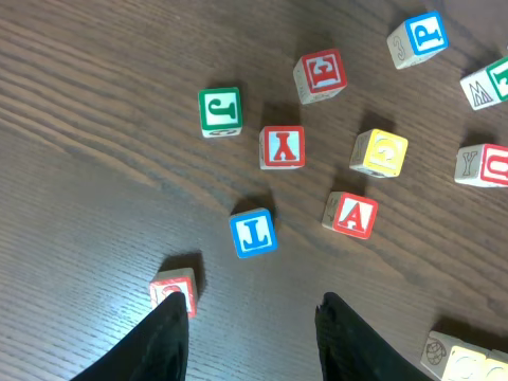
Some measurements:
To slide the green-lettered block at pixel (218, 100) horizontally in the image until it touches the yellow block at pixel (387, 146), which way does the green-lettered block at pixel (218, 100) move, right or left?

right

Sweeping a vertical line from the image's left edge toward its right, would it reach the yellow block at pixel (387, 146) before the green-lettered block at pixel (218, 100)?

no

